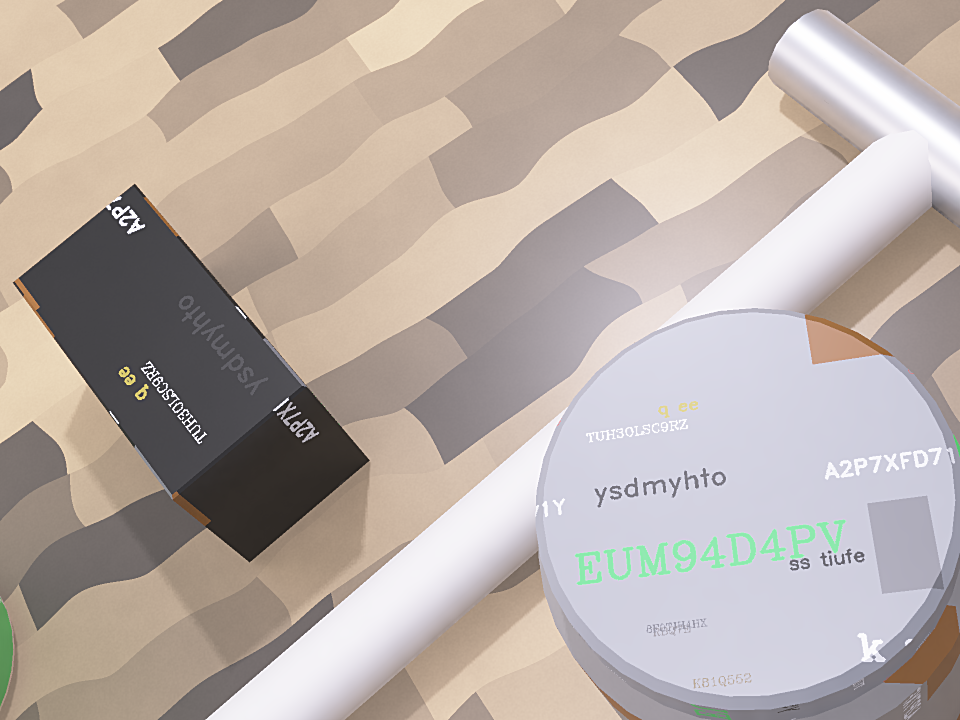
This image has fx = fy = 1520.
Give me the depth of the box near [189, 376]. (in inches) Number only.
16.7
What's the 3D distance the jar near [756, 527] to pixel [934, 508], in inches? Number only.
1.3
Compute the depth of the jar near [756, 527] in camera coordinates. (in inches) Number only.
11.2
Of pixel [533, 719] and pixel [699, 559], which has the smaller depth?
pixel [699, 559]
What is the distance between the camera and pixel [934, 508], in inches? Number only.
10.9
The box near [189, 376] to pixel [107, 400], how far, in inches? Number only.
1.0
